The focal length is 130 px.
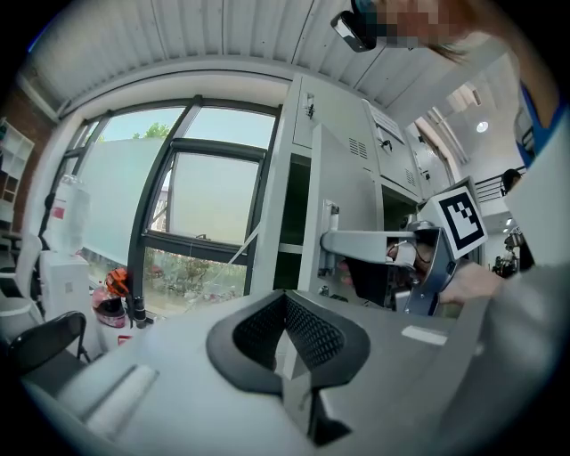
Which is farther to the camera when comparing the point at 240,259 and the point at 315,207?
the point at 240,259

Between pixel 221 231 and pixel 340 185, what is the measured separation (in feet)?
3.400

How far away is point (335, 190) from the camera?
8.69 inches

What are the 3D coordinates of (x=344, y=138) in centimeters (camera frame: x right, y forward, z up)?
(17.8, 35.3, 26.8)

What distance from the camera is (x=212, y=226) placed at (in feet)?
3.399

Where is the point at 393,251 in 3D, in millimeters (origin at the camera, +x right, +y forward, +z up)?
(113, 119, -28)

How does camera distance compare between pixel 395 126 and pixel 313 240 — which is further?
pixel 395 126

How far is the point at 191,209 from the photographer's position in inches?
39.64

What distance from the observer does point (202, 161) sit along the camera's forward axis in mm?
1046

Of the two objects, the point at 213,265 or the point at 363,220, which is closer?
the point at 363,220

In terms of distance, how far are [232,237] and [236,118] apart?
1284mm

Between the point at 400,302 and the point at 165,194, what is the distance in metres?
1.518

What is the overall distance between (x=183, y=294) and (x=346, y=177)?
141.3cm

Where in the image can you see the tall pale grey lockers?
(334, 98)

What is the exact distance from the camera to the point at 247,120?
3.982 feet

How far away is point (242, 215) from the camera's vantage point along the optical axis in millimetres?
1082

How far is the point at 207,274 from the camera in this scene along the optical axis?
0.984m

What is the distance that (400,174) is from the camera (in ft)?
1.319
